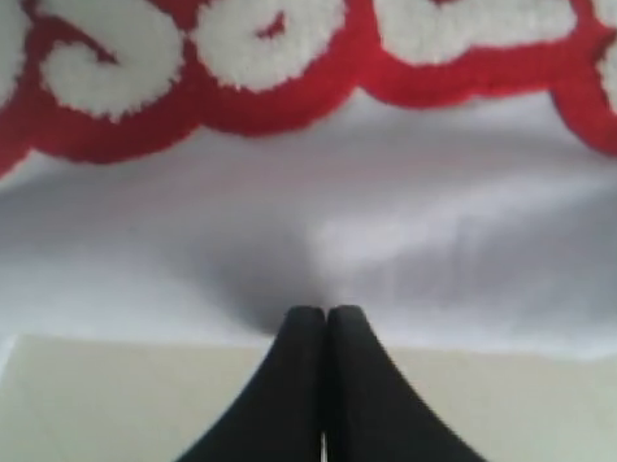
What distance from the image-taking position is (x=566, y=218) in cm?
14.6

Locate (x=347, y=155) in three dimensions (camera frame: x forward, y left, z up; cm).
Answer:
(14.1, -0.9, 1.7)

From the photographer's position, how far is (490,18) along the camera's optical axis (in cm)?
13.5

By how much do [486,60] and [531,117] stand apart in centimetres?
1.7

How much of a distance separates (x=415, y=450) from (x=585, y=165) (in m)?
0.09

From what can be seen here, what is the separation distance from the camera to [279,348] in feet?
0.33

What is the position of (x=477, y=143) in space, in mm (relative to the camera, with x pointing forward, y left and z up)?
(142, -38, 20)

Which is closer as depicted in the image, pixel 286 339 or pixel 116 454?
pixel 286 339

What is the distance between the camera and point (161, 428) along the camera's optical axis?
0.17 m

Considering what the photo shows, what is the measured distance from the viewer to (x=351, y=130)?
140 millimetres

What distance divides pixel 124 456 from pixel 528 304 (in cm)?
10.9

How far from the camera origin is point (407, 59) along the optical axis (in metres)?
0.14

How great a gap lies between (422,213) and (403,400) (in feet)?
0.21

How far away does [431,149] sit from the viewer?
0.14 metres

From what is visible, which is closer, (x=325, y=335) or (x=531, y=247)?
(x=325, y=335)

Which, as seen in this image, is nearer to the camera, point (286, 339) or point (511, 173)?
point (286, 339)

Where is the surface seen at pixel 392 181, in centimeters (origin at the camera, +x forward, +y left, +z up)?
(14.2, -1.9, 1.1)

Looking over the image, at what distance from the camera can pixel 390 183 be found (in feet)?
0.47

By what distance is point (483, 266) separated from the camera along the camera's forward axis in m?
0.15
